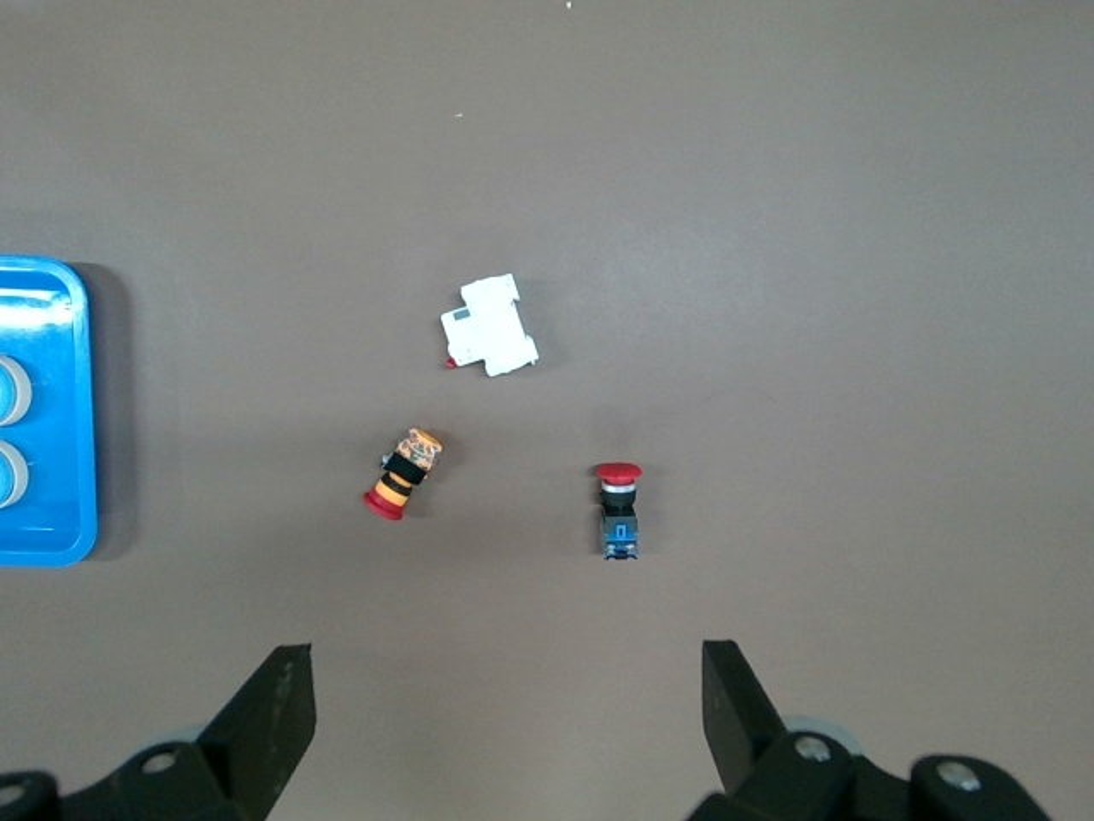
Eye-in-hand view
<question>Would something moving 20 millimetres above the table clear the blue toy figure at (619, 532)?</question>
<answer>No</answer>
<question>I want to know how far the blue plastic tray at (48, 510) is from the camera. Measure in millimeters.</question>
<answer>591 millimetres</answer>
